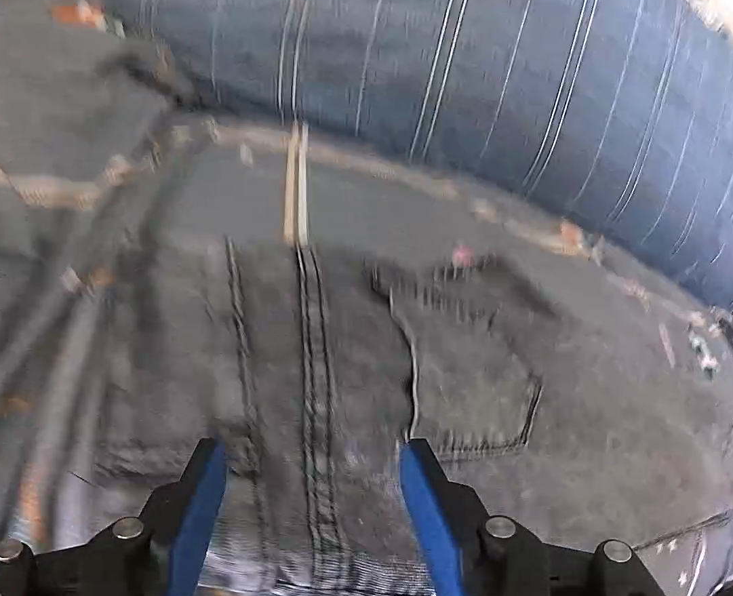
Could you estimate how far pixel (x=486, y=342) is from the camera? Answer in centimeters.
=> It's 26.8 centimeters away.
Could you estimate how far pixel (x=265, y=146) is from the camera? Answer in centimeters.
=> It's 37.2 centimeters away.
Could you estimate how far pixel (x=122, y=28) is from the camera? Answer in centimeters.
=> It's 31.4 centimeters away.
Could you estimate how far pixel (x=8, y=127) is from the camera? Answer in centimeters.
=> It's 18.4 centimeters away.
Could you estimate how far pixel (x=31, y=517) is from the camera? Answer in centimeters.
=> It's 12.3 centimeters away.
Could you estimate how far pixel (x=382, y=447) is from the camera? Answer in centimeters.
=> It's 19.4 centimeters away.
